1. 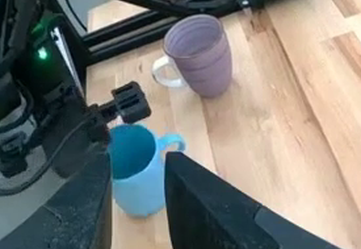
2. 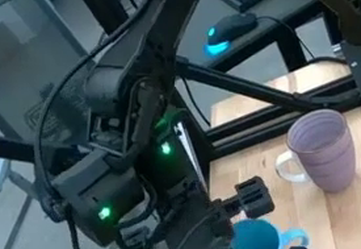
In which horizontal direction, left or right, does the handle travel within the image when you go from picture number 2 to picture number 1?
left
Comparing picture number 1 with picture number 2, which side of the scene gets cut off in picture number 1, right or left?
left
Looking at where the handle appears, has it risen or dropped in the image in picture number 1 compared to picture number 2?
risen
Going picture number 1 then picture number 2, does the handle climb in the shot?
no
